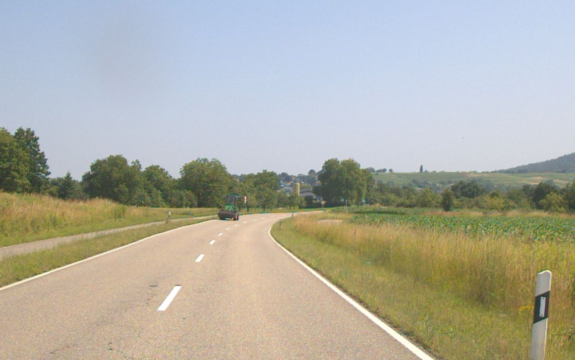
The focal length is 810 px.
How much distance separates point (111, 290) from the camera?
15.1 meters

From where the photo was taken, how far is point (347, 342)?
970 centimetres

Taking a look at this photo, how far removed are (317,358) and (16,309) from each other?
18.1 ft

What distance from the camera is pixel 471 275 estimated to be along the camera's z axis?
583 inches

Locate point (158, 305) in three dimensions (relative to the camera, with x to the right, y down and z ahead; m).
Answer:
(-2.05, 1.90, 12.80)

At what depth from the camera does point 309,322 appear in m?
11.3

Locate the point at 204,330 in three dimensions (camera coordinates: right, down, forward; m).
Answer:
(-1.07, 1.85, 10.38)

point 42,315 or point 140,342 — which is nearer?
point 140,342

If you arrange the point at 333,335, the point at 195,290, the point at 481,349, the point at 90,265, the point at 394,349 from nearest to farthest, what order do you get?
the point at 481,349 < the point at 394,349 < the point at 333,335 < the point at 195,290 < the point at 90,265

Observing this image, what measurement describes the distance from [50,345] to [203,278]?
933 cm

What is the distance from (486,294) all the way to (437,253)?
3731 millimetres

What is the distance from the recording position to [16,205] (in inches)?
1696

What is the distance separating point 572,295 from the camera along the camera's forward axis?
11725mm

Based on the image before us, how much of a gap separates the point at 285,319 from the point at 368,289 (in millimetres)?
3783

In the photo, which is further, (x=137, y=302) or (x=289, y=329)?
(x=137, y=302)

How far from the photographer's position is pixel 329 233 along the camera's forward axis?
3794cm

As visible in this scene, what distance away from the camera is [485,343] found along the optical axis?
9.01 m

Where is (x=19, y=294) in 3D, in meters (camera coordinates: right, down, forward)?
(-4.65, 1.89, 13.96)

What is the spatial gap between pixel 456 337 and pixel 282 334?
2.26 m

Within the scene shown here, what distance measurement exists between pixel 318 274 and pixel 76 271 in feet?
19.3

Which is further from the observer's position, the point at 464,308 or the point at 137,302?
the point at 137,302

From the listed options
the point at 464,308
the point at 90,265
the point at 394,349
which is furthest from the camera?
the point at 90,265

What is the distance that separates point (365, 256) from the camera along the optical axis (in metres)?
24.5
